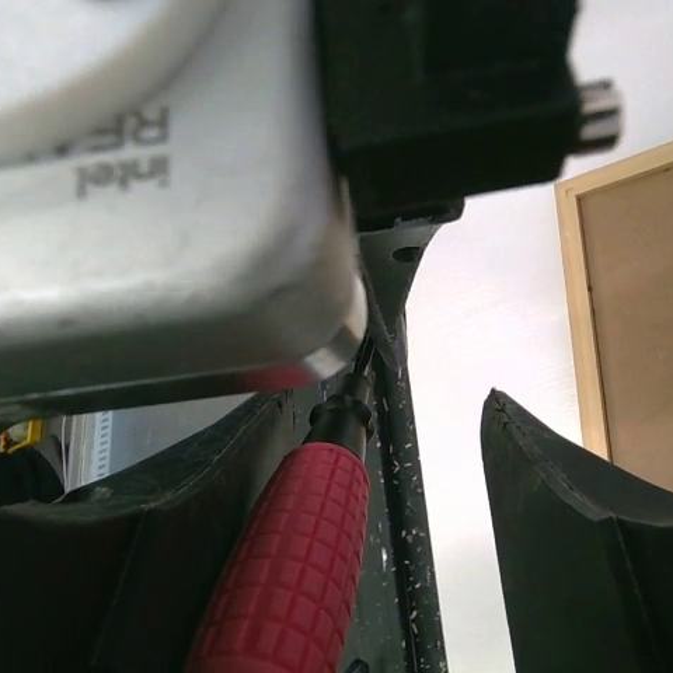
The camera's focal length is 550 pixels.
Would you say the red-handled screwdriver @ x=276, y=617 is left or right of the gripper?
Measured against the claw, the red-handled screwdriver @ x=276, y=617 lies left.
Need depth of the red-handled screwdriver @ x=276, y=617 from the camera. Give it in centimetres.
Measured from the camera, the red-handled screwdriver @ x=276, y=617 is 8.0 centimetres away.
